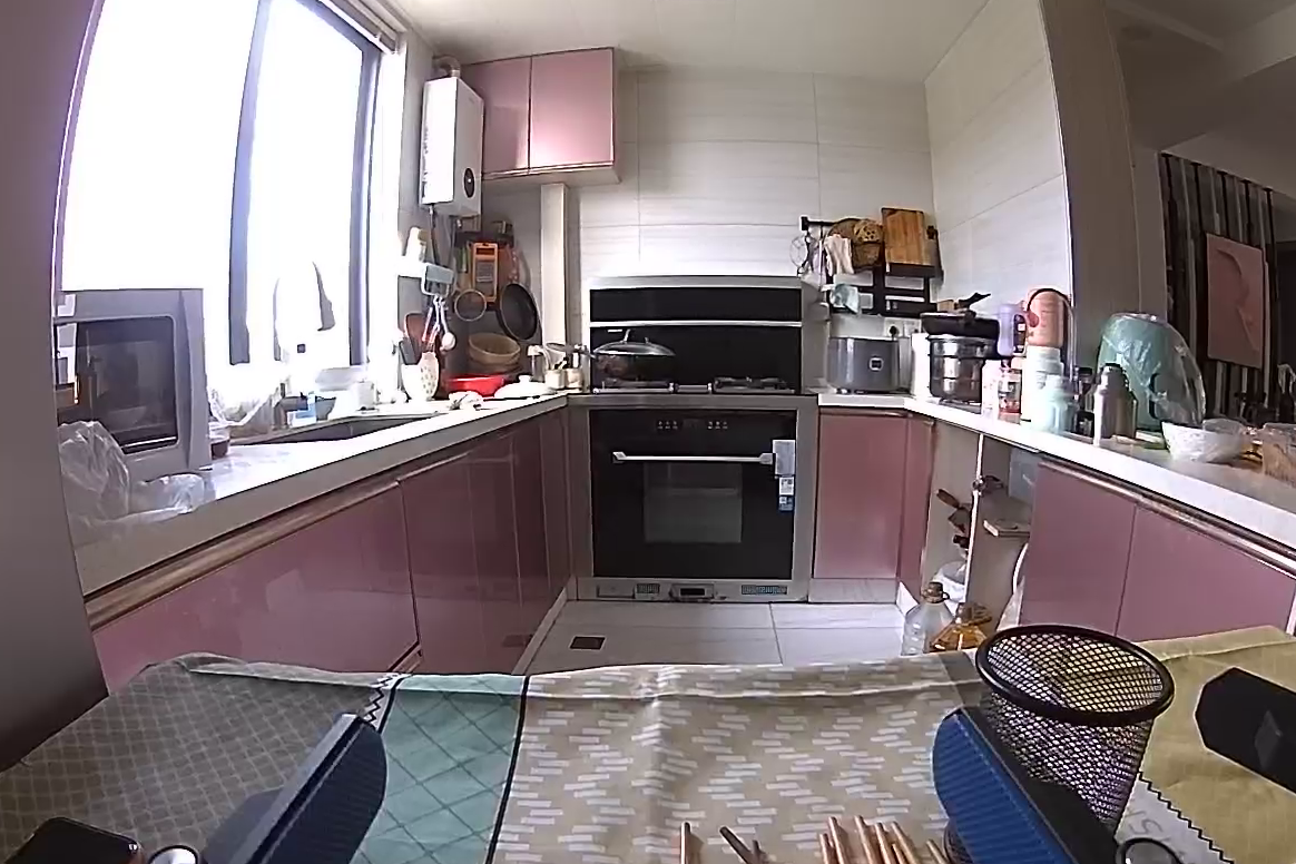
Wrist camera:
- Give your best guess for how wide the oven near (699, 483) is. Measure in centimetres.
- Roughly 84.2 centimetres.
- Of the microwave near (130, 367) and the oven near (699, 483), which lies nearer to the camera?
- Closer: the microwave
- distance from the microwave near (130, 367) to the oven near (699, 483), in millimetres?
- Roughly 2007 millimetres.
